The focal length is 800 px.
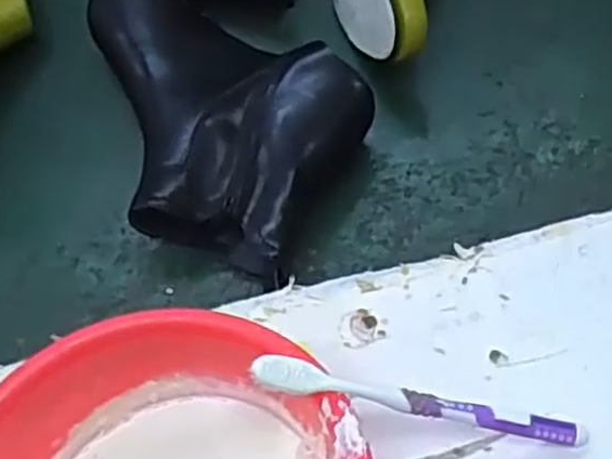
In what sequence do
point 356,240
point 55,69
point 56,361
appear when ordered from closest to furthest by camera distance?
point 56,361
point 356,240
point 55,69

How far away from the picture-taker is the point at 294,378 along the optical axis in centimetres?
36.1

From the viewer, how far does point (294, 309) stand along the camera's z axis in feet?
1.56

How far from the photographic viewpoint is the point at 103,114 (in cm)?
59.2

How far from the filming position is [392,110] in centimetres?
59.2

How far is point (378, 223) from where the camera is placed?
53.4 cm

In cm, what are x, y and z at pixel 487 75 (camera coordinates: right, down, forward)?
(13.8, -11.5, 59.4)

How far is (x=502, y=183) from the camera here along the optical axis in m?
0.54

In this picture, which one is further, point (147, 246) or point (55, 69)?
point (55, 69)

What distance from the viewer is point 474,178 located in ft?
1.79

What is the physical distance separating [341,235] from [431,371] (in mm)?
127

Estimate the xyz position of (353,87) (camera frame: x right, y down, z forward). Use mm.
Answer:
(34, -95, 541)

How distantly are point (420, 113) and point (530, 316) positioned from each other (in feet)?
0.65

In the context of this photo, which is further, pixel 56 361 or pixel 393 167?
pixel 393 167

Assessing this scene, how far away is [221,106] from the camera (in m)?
0.55

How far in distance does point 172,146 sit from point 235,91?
5.6 centimetres

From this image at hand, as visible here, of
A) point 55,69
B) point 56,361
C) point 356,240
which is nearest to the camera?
point 56,361

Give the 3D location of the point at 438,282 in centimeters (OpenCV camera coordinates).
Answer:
(8.0, 3.2, 47.2)

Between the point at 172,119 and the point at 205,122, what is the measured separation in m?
0.04

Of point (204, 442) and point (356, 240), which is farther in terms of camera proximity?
point (356, 240)

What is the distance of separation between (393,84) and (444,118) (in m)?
0.05

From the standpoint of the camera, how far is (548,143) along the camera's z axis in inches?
21.79

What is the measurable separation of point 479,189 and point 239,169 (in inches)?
6.33
